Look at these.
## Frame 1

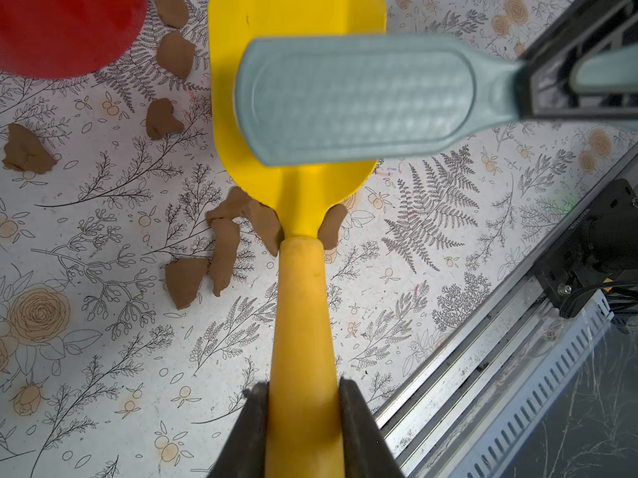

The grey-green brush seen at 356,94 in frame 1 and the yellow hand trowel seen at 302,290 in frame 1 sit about 6.2 cm from each other.
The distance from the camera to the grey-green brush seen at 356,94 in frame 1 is 8.6 cm.
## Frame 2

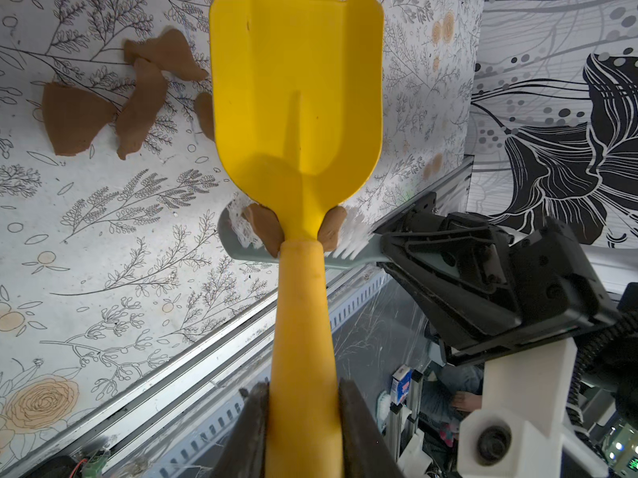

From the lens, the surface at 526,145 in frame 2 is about 62.5 cm away.
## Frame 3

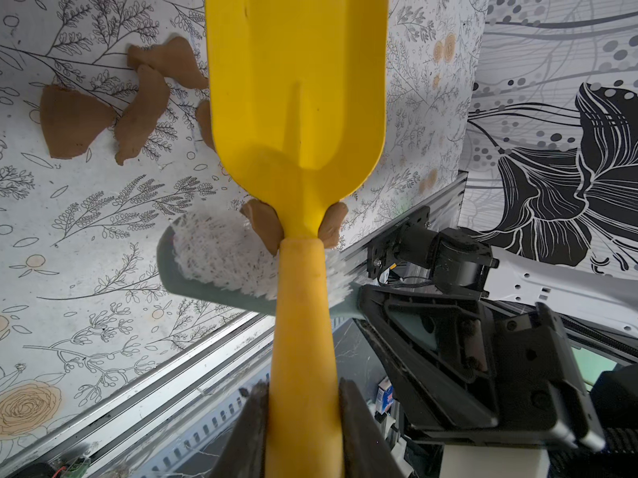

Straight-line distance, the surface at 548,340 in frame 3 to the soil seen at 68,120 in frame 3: 27.8 cm.
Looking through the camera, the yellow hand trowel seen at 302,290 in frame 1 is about 9.1 cm away.
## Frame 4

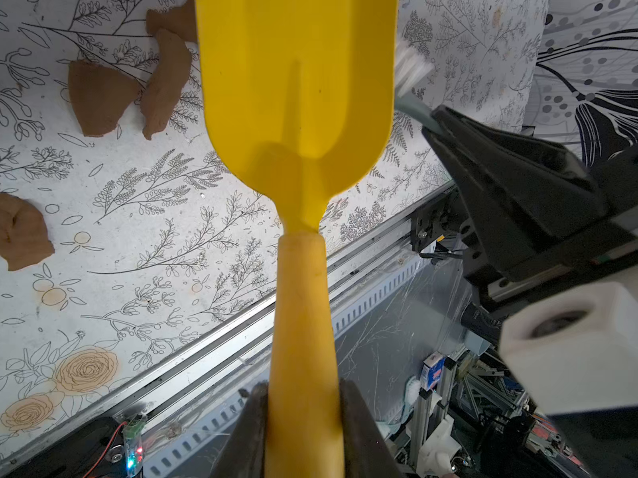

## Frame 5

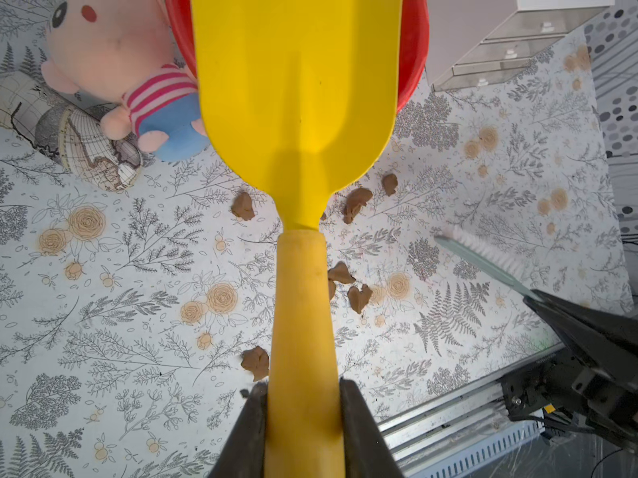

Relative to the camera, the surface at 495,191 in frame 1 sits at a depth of 33.4 cm.
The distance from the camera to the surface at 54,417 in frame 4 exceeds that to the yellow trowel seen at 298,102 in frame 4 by 8.9 cm.
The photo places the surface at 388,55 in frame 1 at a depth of 8.5 cm.
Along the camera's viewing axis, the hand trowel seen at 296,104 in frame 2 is 11.3 cm out.
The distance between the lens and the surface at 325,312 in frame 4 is 8.4 cm.
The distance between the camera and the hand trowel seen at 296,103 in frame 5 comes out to 11.3 cm.
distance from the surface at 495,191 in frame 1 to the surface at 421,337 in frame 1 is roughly 18.8 cm
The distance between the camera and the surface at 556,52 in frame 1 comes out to 9.2 cm.
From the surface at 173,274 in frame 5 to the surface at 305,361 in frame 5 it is 31.6 cm.
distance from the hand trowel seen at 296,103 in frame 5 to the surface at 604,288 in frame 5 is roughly 74.1 cm
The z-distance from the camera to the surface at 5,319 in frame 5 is 28.0 cm.
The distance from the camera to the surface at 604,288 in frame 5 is 56.8 cm.
